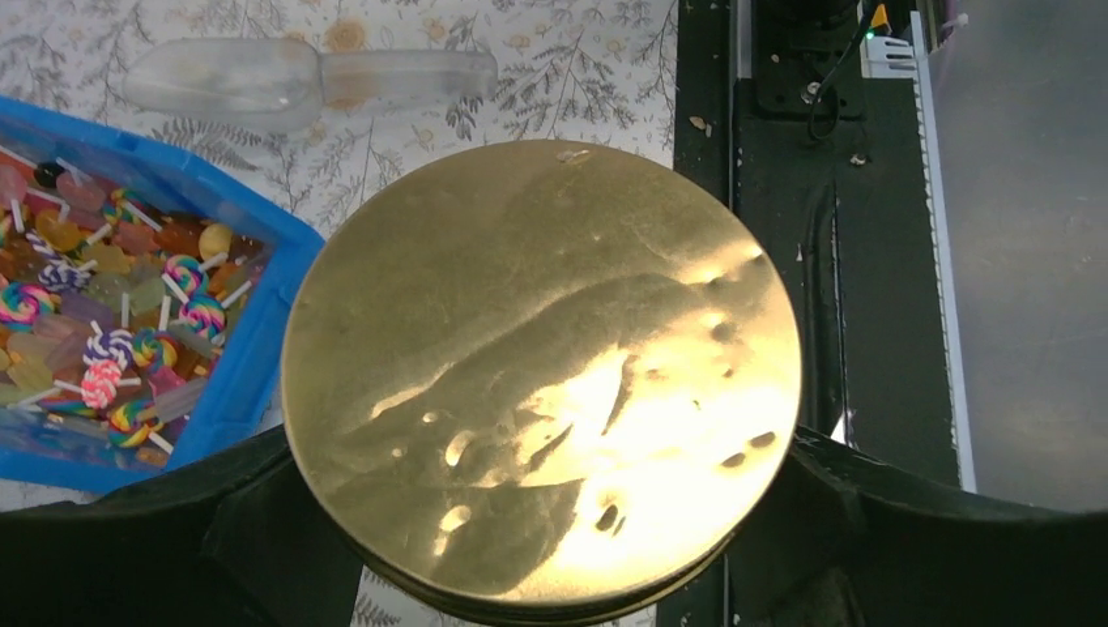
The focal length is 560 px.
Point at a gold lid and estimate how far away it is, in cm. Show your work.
Location: (540, 369)
Endpoints: (283, 405), (799, 348)
Span in pixels = sqrt((799 - 283)**2 + (405 - 348)**2) = 519 px
Physical span ~ 8.0 cm
Distance = focal length * physical span / span in pixels = 560 * 8.0 / 519 = 8.6 cm
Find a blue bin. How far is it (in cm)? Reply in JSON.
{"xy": [51, 456], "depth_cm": 22.8}
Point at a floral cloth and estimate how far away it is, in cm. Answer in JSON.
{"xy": [587, 51], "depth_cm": 39.9}
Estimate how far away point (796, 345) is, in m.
0.088
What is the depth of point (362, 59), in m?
0.403
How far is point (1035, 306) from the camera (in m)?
0.330
